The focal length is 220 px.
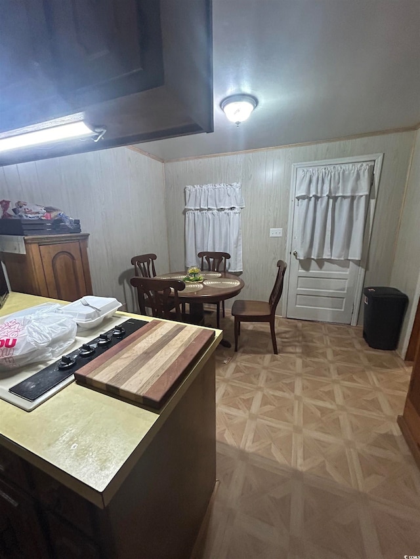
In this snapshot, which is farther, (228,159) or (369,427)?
(228,159)

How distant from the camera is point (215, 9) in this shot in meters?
1.04

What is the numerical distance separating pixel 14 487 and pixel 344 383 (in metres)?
2.19

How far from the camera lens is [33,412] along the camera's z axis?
0.56 m

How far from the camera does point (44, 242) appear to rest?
1.41m

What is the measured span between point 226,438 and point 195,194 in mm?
2947

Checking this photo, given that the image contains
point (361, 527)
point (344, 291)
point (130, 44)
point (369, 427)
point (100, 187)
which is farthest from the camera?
point (344, 291)

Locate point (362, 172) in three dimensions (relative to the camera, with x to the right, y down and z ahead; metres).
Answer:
(1.74, -1.23, 2.54)

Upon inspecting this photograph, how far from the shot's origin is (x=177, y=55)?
20.9 inches

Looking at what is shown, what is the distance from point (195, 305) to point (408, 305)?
2.17m

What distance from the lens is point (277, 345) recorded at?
2.58m

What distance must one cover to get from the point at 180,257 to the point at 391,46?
3041mm

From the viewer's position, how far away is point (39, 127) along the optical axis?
2.44 ft

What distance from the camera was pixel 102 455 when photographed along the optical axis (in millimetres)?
450

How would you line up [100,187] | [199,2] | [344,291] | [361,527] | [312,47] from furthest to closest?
[344,291], [100,187], [312,47], [361,527], [199,2]

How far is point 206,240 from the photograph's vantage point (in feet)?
11.1

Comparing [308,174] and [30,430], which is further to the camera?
[308,174]

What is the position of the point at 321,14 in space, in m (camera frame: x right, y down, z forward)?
(0.53, -1.28, 1.07)

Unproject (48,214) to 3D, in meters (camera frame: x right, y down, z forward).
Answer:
(-1.14, -0.46, 1.57)

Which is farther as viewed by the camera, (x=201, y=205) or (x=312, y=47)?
(x=201, y=205)

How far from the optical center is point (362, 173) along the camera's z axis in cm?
254

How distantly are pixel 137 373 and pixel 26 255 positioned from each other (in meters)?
1.24

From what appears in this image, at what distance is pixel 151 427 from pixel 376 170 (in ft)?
10.7
